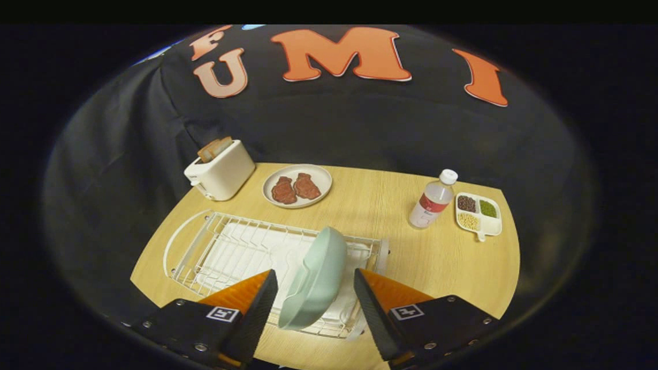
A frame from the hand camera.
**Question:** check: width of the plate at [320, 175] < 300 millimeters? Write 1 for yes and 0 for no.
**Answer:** 1

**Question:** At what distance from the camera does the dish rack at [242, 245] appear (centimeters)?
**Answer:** It's 42.9 centimeters away.

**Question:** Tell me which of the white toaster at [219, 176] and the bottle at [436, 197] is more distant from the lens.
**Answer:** the white toaster

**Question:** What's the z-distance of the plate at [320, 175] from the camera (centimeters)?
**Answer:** That's 53.6 centimeters.

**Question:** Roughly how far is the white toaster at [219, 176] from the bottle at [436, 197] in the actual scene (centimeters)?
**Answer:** Approximately 53.2 centimeters.

